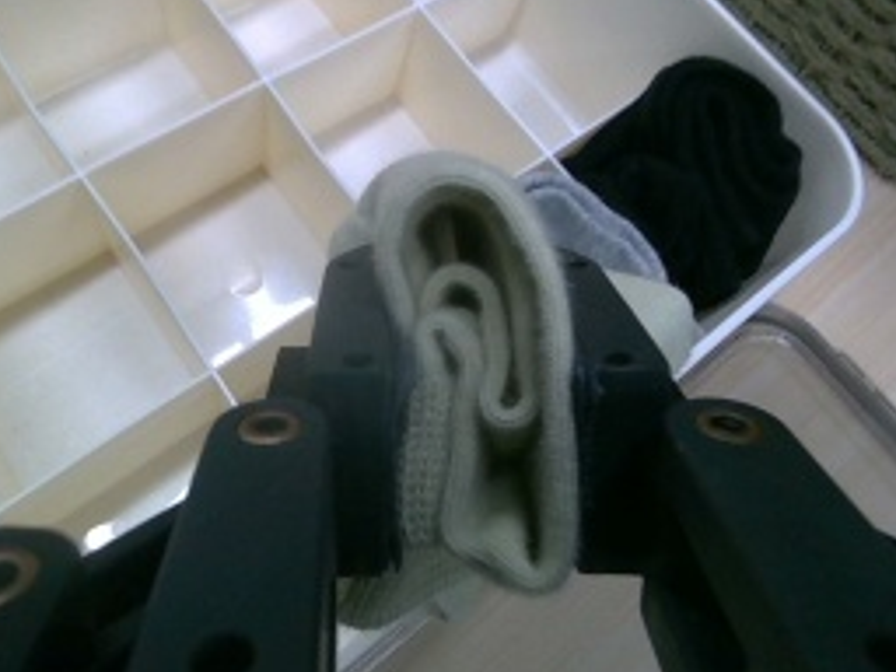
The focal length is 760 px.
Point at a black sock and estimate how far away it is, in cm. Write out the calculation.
Position in the image: (701, 183)
Edge pixels: (642, 99), (770, 242)
Span in pixels = sqrt((770 - 642)^2 + (242 - 99)^2) = 192 px
Real span: about 5.4 cm
Depth = focal length * real span / span in pixels = 760 * 5.4 / 192 = 21.4 cm
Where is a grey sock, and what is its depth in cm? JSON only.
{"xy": [589, 225], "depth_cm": 19.5}
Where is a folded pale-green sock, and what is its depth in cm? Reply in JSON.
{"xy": [481, 365], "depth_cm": 8.8}
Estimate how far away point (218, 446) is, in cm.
6.9
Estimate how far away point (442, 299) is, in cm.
9.4
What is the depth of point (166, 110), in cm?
26.1
